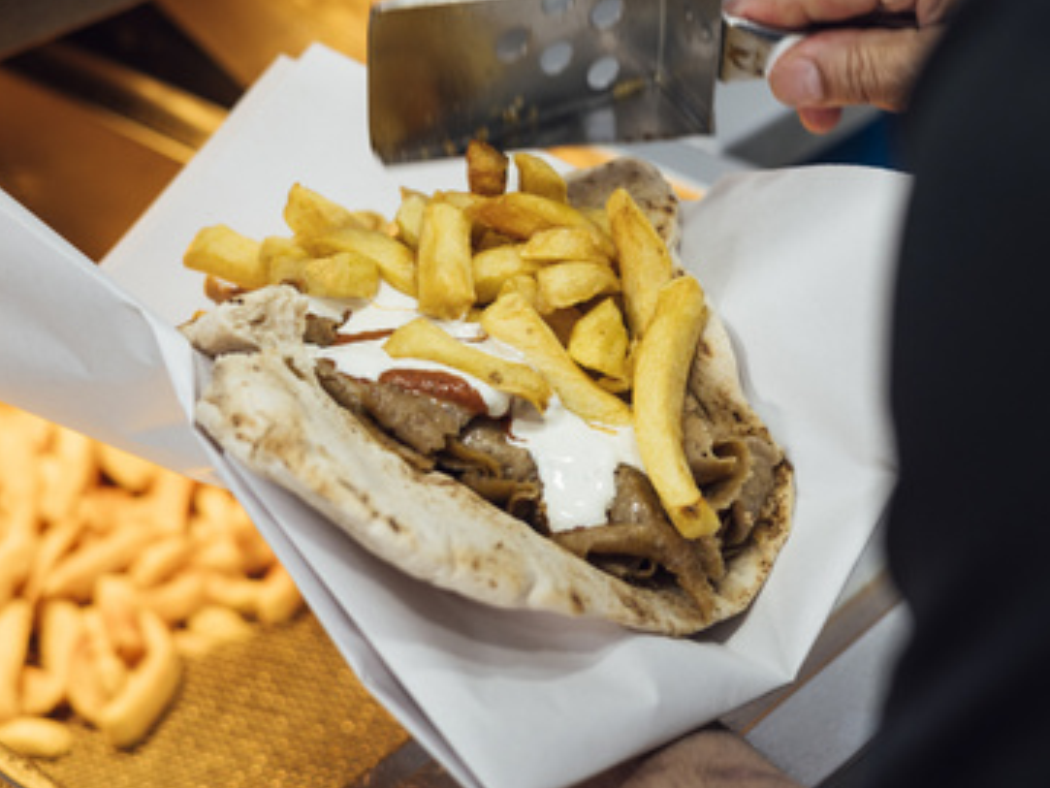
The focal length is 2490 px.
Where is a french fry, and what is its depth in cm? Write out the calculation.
Pixel: (667, 402)
Opposite edges: (667, 283), (684, 536)
Span in the image = sqrt((684 - 667)^2 + (536 - 283)^2) = 254 px
Real span ≈ 8.7 cm
Distance from the camera = focal length * real span / span in the image = 2490 * 8.7 / 254 = 85.3 cm
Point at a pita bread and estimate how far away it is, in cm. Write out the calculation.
Pixel: (443, 507)
Opposite edges: (205, 396), (769, 565)
Span in the image = sqrt((769 - 205)^2 + (565 - 396)^2) = 589 px
Real span ≈ 19.0 cm
Distance from the camera = focal length * real span / span in the image = 2490 * 19.0 / 589 = 80.3 cm
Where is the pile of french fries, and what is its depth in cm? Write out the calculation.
Pixel: (513, 289)
Opposite edges: (205, 231), (687, 370)
Span in the image = sqrt((687 - 205)^2 + (370 - 231)^2) = 502 px
Real span ≈ 18.2 cm
Distance from the camera = focal length * real span / span in the image = 2490 * 18.2 / 502 = 90.3 cm
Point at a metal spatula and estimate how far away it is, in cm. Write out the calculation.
Pixel: (562, 45)
Opposite edges: (367, 88), (783, 36)
Span in the image = sqrt((783 - 367)^2 + (88 - 36)^2) = 419 px
Real span ≈ 15.6 cm
Distance from the camera = focal length * real span / span in the image = 2490 * 15.6 / 419 = 92.7 cm
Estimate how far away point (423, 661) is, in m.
0.79
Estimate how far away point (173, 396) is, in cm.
81.0
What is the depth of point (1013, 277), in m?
0.55
